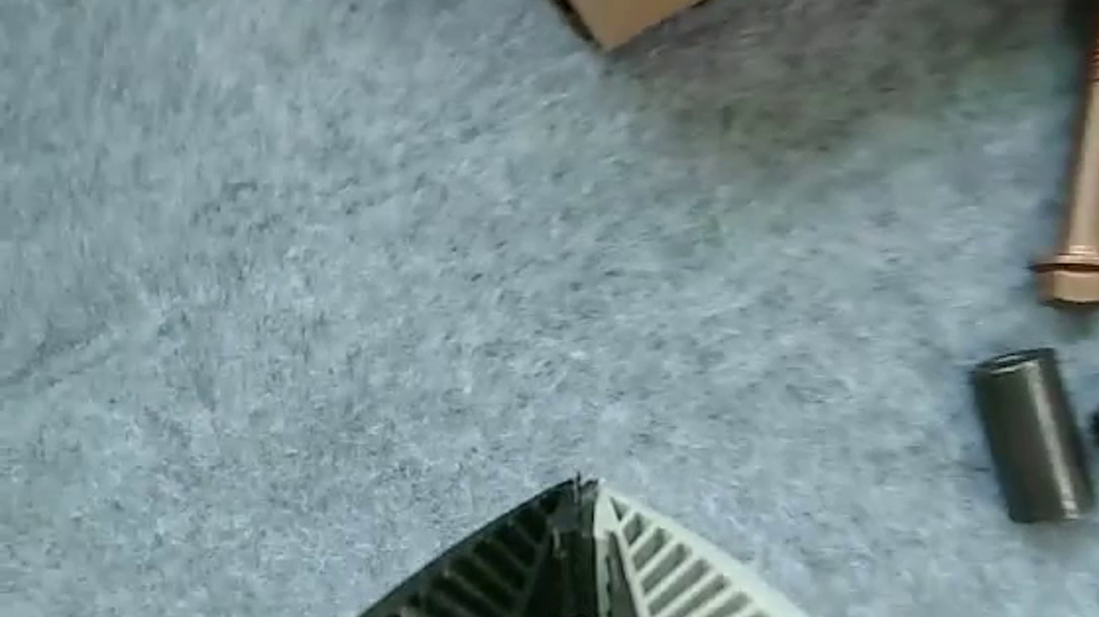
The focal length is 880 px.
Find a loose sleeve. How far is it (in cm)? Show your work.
Pixel: (1035, 433)
Endpoints: (1008, 355), (1057, 519)
Apparent size = sqrt((1057 - 1008)^2 + (519 - 355)^2) = 171 px
Real size: about 3.4 cm
Distance from the camera = focal length * real size / apparent size = 880 * 3.4 / 171 = 17.5 cm
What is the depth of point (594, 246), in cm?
20.3
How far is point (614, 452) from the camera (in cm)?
20.8
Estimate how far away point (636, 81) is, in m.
0.198
